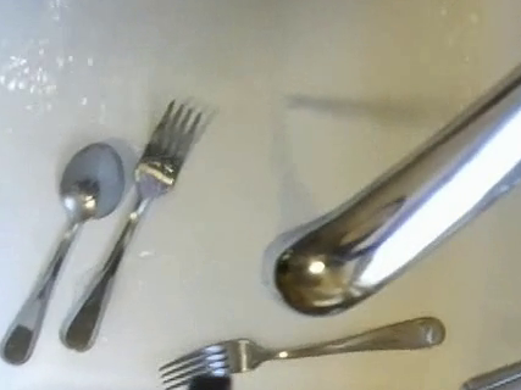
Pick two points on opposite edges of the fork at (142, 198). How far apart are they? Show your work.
Real size ≈ 20.2 cm
Endpoints: (67, 345), (189, 106)
Size in the image = √((189 − 67)² + (345 − 106)²) = 268 px
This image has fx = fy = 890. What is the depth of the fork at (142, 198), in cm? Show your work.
Depth = focal length × real size ÷ size in the image = 890 × 20.2 ÷ 268 = 67.1 cm
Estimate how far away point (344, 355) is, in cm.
67.9
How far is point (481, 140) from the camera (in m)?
0.255
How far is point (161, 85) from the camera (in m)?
0.605
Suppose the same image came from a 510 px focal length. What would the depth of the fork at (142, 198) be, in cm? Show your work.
Depth = focal length × real size ÷ size in the image = 510 × 20.2 ÷ 268 = 38.4 cm
